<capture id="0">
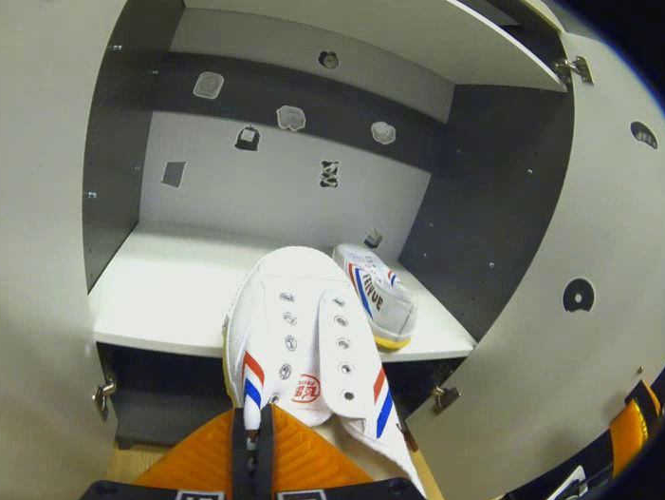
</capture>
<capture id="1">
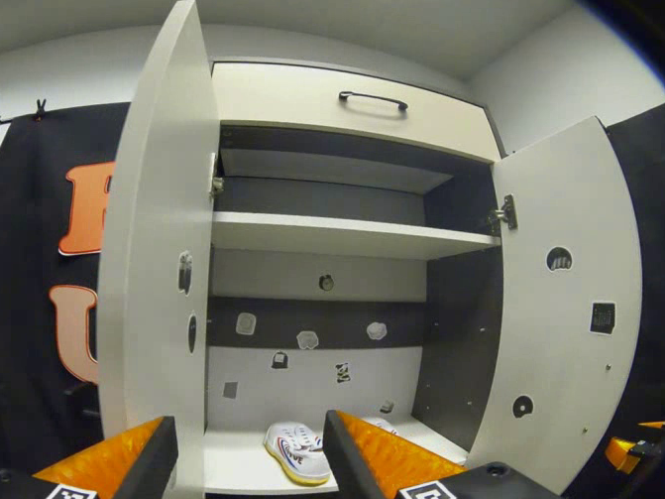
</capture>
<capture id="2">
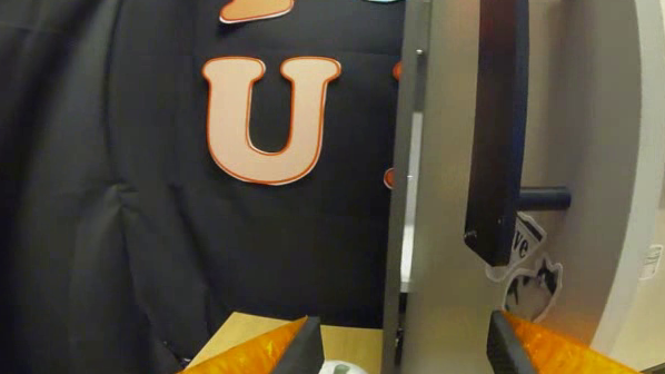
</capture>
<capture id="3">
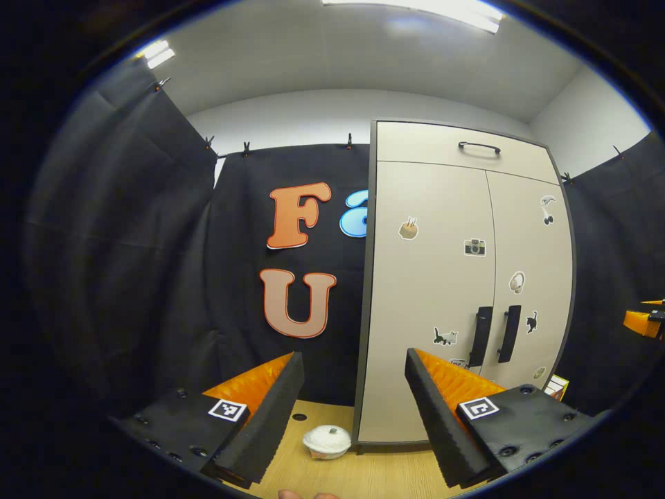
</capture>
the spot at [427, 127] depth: 47.5 centimetres
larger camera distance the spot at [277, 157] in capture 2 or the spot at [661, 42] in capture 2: The spot at [277, 157] in capture 2
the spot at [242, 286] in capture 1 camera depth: 64.1 centimetres
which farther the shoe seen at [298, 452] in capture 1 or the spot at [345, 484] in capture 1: The shoe seen at [298, 452] in capture 1
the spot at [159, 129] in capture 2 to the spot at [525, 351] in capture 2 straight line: 82.9 centimetres
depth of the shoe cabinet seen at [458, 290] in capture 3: 38.9 centimetres
